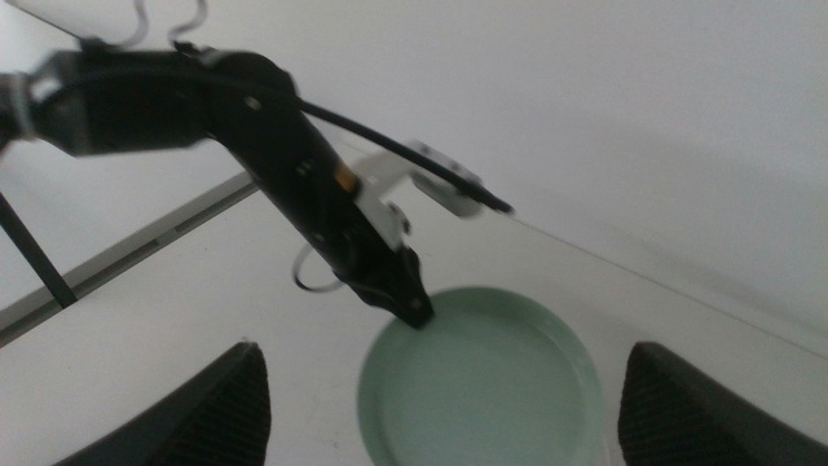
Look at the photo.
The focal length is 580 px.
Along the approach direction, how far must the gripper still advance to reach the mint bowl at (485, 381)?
It's 30.4 cm.
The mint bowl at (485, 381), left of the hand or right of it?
From what I can see, right.
